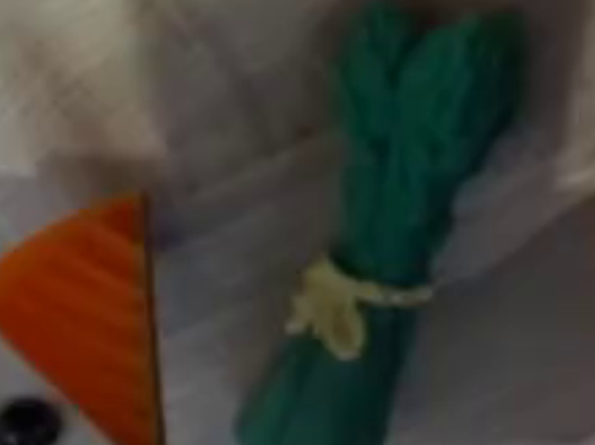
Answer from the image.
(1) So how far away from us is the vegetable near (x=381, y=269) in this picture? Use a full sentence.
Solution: The vegetable near (x=381, y=269) appears at a camera distance of 18.5 cm.
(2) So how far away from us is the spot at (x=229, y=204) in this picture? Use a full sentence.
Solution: The spot at (x=229, y=204) appears at a camera distance of 20.1 cm.
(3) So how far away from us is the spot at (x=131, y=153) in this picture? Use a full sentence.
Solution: The spot at (x=131, y=153) appears at a camera distance of 19.5 cm.
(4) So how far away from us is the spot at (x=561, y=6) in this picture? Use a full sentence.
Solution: The spot at (x=561, y=6) appears at a camera distance of 19.4 cm.
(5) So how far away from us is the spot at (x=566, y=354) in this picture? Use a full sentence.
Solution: The spot at (x=566, y=354) appears at a camera distance of 22.1 cm.
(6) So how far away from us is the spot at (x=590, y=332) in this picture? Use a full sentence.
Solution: The spot at (x=590, y=332) appears at a camera distance of 22.0 cm.
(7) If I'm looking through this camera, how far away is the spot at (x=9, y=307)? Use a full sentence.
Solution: Measured from the camera, the spot at (x=9, y=307) is 13.8 cm away.
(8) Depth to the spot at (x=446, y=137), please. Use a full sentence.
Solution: Judging by eye, the spot at (x=446, y=137) is 17.1 cm from the camera.
